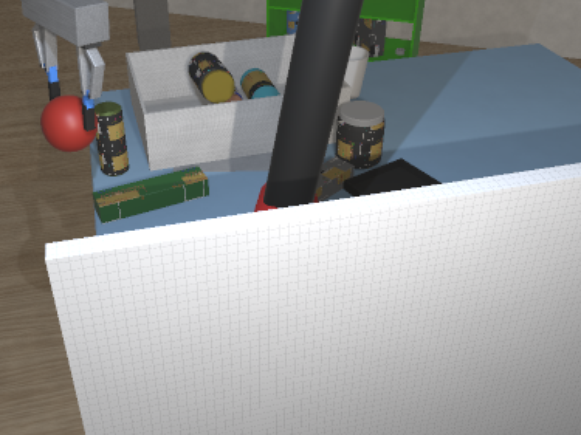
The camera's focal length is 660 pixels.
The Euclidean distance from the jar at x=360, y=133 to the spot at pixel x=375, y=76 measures 44 centimeters.
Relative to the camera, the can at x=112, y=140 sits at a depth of 118 centimeters.
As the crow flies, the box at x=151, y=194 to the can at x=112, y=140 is 14 centimeters.
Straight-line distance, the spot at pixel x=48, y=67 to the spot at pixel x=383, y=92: 87 centimeters.
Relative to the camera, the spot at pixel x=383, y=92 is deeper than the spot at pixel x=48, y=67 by 68 centimeters.
